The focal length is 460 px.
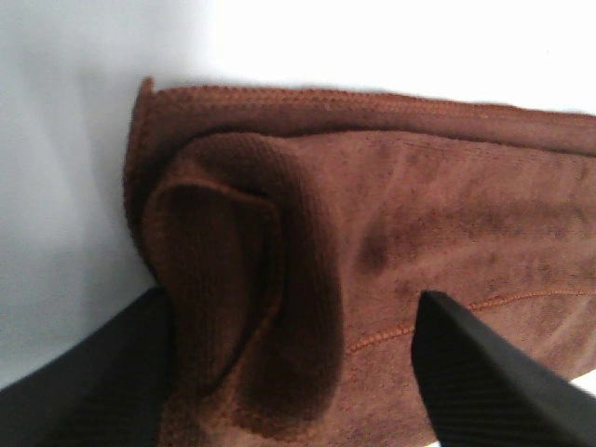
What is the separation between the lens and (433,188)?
0.567ft

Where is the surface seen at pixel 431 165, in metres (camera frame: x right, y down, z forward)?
(0.050, -0.014, 0.170)

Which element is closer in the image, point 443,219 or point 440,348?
point 440,348

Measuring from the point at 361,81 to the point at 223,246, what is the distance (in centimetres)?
7.1

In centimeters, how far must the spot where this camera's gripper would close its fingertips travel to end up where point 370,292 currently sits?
5.2

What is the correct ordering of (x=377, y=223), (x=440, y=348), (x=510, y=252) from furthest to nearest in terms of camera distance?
(x=510, y=252), (x=377, y=223), (x=440, y=348)

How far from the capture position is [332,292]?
0.349ft

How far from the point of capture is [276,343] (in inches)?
4.41

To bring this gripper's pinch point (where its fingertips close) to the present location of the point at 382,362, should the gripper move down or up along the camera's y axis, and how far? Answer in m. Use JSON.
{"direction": "down", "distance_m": 0.029}

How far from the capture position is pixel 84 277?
113 millimetres

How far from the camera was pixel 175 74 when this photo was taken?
0.115 meters

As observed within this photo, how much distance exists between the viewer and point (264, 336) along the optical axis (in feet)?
0.371

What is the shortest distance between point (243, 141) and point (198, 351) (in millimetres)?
50

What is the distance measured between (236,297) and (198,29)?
0.067m

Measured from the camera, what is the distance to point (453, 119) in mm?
172

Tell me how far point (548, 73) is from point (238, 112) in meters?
0.145

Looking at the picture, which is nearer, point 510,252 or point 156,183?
point 156,183

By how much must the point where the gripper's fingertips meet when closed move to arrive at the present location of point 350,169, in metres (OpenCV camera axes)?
(0.017, -0.042, 0.024)

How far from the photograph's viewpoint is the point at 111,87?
0.353 ft

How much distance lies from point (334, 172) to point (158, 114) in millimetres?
54

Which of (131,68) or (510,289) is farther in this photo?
(510,289)

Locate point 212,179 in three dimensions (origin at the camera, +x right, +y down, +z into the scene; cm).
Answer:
(-2.0, -0.6, 10.8)

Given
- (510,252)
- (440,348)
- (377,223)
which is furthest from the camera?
(510,252)

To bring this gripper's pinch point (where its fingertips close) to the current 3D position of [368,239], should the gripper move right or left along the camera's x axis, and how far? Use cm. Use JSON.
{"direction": "right", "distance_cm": 2.5}

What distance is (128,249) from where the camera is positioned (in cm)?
11.7

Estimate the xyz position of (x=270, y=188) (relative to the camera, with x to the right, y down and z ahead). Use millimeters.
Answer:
(-6, -3, 106)

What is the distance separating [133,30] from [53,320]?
0.234 ft
